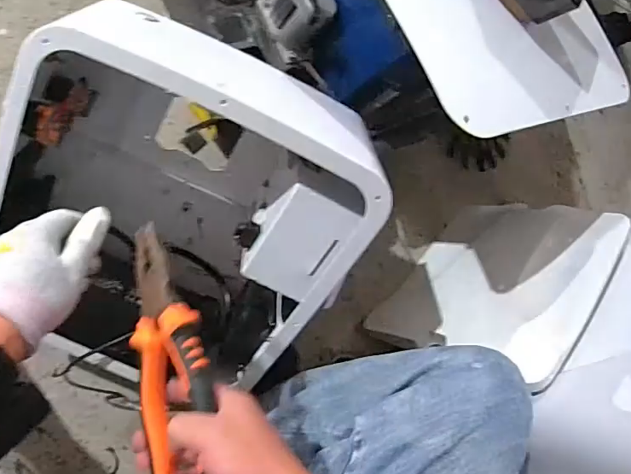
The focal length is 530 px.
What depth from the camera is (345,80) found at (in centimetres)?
63.9

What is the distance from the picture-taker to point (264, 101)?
453 mm

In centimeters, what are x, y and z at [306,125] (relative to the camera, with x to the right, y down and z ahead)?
(-0.6, -9.7, 45.5)

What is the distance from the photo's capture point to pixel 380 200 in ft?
1.562

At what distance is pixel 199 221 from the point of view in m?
0.663

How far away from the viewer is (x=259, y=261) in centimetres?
53.3

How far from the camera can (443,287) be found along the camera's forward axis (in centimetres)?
76.2

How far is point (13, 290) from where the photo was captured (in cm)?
29.2

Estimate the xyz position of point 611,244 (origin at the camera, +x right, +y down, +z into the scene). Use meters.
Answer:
(0.433, -0.002, 0.676)

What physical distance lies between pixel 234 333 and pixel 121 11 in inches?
16.38

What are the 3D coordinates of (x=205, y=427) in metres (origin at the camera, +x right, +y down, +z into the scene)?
(-0.065, 0.116, 0.303)

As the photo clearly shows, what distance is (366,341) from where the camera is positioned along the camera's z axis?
2.805 ft

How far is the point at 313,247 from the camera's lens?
52.2 cm
